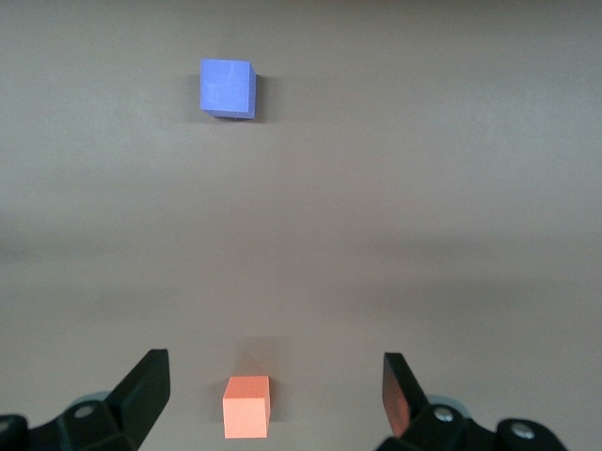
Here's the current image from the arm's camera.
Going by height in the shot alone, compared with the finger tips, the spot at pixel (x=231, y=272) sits higher.
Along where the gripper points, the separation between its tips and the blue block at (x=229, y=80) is 12.1 inches.
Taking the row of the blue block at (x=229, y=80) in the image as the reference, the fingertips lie below it.
